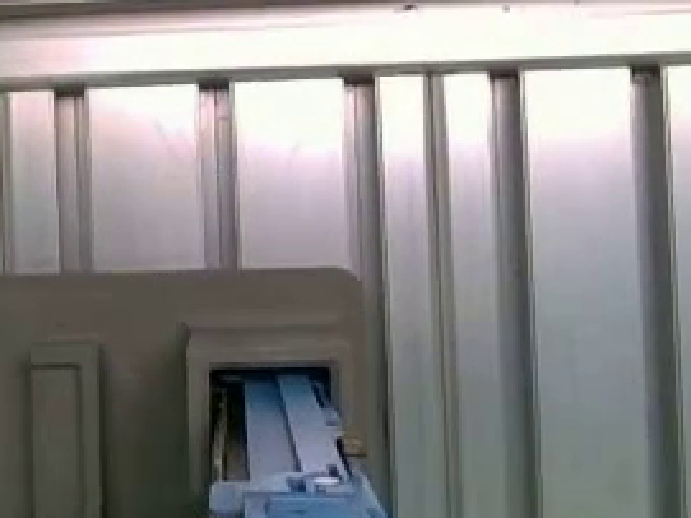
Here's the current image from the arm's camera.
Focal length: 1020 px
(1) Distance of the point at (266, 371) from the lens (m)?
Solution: Looks like 0.249 m.
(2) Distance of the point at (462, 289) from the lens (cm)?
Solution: Roughly 28.4 cm.
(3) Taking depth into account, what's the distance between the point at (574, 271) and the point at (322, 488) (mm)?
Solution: Estimated: 143 mm.
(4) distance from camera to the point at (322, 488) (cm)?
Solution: The camera is 16.5 cm from the point at (322, 488).
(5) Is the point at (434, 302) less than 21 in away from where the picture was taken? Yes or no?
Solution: yes
